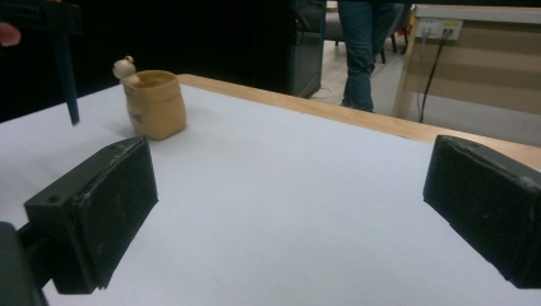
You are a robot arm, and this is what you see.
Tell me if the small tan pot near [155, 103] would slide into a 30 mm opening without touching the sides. No
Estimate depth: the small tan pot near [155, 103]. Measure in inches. Approximately 14.3 in
